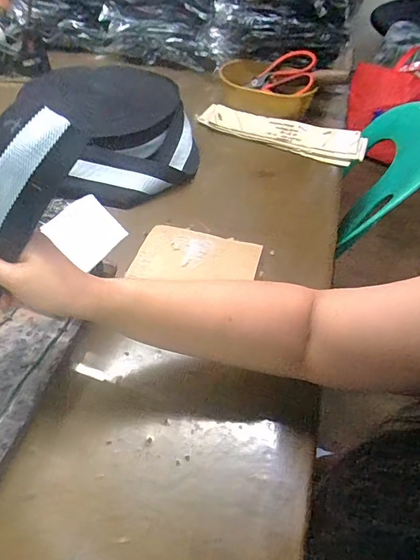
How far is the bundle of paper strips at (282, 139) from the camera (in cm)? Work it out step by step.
Edges: (196, 119), (366, 152)
Real size: about 32.6 cm
Size in the image = sqrt((366 - 196)^2 + (152 - 119)^2) = 173 px
Focal length: about 410 px
Distance from the camera = focal length * real size / size in the image = 410 * 32.6 / 173 = 77.3 cm
